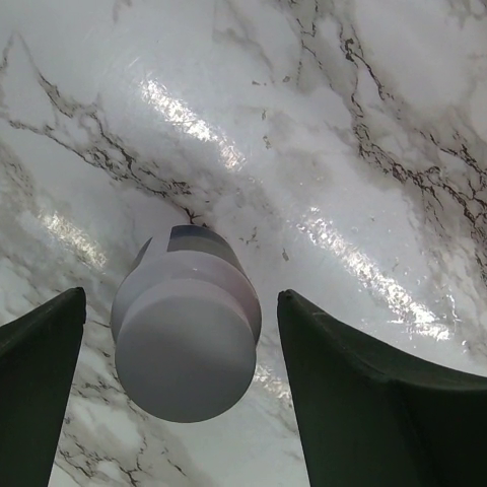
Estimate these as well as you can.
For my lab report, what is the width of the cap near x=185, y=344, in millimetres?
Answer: 37 mm
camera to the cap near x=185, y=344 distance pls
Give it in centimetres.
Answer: 10.6 cm
